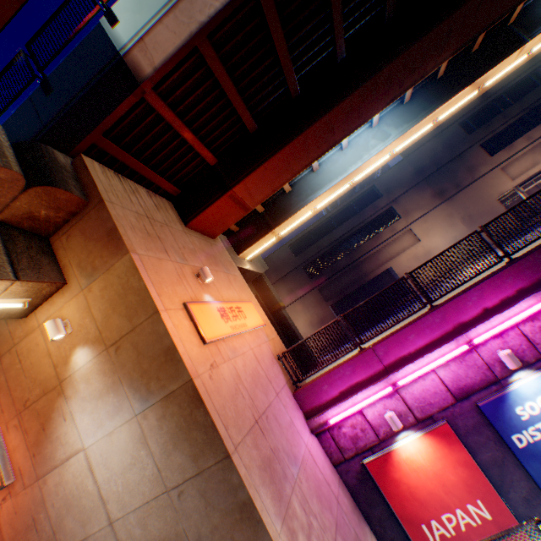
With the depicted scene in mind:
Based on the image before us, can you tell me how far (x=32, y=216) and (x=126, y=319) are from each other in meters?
3.18

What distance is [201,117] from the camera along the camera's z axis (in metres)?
8.20

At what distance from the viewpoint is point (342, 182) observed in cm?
1409

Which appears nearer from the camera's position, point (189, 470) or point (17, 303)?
point (189, 470)

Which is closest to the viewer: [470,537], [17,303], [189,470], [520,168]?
[189,470]

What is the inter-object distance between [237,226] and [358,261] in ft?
58.1

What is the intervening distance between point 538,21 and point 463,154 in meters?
16.4

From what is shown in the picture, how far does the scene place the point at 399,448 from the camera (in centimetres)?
764

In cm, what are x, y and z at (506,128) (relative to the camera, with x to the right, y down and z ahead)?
(2319, -1390, 2655)

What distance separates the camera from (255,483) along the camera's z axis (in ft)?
16.1

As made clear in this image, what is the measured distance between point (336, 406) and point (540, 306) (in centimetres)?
598

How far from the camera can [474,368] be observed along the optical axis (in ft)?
24.3

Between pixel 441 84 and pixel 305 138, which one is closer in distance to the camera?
pixel 305 138

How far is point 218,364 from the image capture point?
618cm

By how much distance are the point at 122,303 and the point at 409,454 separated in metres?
8.53

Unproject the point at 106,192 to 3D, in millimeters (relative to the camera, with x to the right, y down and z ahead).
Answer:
(-3960, -1883, 6516)

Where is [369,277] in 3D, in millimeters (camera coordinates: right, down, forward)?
(10276, 743, 27984)

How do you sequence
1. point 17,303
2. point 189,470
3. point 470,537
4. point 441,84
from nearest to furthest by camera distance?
point 189,470
point 17,303
point 470,537
point 441,84

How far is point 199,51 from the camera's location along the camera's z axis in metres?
6.69

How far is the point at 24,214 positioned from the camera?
5.91 m

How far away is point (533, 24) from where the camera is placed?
12.0 meters

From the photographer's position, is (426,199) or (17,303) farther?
(426,199)

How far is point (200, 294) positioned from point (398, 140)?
1245cm
